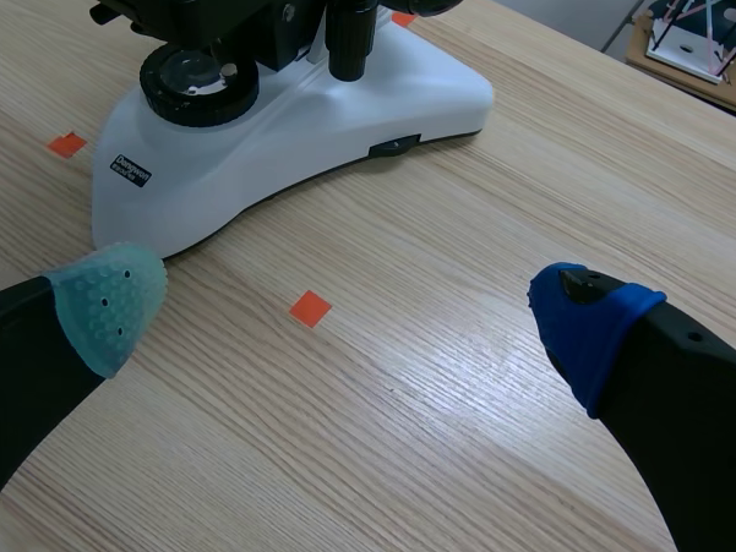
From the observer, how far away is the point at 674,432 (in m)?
0.075

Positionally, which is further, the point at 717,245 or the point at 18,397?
the point at 717,245

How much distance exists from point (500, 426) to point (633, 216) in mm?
210

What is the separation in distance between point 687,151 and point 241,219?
388 mm

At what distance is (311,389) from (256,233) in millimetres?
114

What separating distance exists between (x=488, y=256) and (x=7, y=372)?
29.8cm

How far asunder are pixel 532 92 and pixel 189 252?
1.070 feet

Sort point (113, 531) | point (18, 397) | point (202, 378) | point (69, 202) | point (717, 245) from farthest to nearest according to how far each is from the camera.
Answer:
1. point (717, 245)
2. point (69, 202)
3. point (202, 378)
4. point (113, 531)
5. point (18, 397)

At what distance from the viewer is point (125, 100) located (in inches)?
11.61

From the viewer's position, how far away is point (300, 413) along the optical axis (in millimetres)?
277

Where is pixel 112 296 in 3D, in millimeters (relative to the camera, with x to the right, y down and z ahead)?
(-51, 4, 97)

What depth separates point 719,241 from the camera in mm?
369

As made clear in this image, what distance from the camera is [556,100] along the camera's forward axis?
0.425 meters

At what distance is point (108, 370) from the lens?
0.327 ft

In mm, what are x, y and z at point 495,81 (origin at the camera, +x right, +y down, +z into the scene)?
(116, -177, 428)

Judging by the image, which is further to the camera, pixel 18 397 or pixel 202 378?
pixel 202 378

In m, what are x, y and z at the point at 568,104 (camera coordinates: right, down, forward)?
(0.182, -0.156, 0.424)

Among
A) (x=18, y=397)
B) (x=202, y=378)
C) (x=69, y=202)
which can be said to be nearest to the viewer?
(x=18, y=397)

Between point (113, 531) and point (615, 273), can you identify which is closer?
point (113, 531)

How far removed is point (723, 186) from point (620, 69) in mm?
152

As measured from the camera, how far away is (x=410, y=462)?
27.0 centimetres

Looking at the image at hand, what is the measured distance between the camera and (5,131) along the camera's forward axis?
346 mm

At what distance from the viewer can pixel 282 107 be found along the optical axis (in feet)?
0.977
